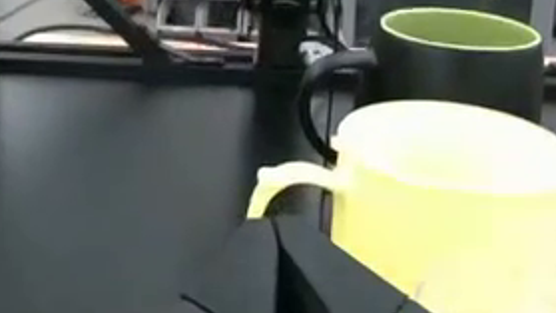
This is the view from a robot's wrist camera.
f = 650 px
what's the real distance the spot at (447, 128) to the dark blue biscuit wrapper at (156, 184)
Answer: There isn't a dark blue biscuit wrapper in this view.
Which is farther out, the yellow mug at (467, 220) or the spot at (513, 132)?
Answer: Comparing the yellow mug at (467, 220) with the spot at (513, 132), the object at greater depth is the spot at (513, 132).
Looking at this photo, what's the depth of the spot at (270, 68)?
Answer: The camera is separated from the spot at (270, 68) by 71.0 centimetres.
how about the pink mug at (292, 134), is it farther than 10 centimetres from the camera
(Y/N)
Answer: There isn't a pink mug in this view.
